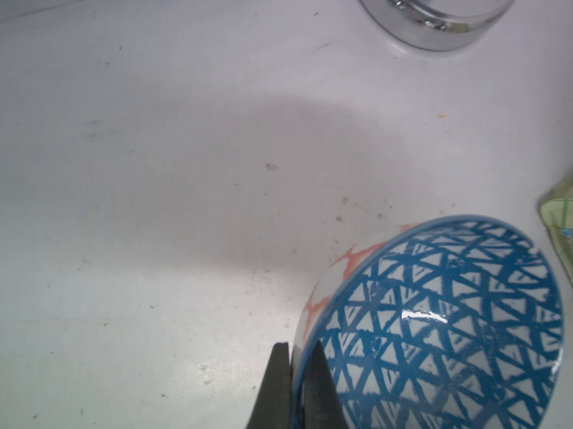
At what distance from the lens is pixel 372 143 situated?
17.7 centimetres

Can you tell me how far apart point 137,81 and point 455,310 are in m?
0.219

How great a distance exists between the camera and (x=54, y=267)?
14.2 centimetres

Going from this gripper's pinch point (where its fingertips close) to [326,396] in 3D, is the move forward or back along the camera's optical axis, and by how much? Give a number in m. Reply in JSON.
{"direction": "back", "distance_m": 0.037}

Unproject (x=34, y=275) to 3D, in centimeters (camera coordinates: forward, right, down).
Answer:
(14.0, -14.8, 3.4)

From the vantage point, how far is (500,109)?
196 mm

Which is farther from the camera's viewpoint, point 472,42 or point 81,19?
point 472,42

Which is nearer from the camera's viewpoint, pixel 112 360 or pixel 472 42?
pixel 112 360

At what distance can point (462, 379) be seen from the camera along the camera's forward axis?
0.390 ft

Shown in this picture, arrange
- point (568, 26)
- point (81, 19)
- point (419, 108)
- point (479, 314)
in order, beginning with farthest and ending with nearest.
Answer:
point (568, 26) → point (419, 108) → point (81, 19) → point (479, 314)

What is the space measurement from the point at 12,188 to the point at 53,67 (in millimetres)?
71

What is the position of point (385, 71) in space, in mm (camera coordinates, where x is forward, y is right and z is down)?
(179, 73, -99)

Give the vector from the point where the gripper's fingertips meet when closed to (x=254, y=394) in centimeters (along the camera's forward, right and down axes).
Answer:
(6.8, -2.1, 6.4)

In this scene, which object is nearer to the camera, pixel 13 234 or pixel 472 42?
pixel 13 234

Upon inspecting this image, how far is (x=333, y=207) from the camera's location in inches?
6.79

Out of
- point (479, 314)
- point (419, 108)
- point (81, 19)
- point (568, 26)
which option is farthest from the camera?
point (568, 26)

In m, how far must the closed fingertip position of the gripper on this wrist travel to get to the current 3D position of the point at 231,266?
0.076

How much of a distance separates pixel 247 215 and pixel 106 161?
91mm

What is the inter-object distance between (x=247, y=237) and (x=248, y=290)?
3.3cm

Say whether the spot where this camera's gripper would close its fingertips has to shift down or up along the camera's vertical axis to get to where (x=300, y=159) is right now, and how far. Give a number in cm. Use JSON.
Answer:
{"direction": "up", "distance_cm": 8.7}

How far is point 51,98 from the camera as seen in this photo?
14.1 centimetres

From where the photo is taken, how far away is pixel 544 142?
0.204m

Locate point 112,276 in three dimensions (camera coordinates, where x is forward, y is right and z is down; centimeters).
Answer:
(14.7, -10.8, 3.6)

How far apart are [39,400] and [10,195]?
0.114 metres

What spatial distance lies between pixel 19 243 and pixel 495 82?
0.348 metres

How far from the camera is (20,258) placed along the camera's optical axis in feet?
0.455

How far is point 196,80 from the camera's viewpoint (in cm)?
15.5
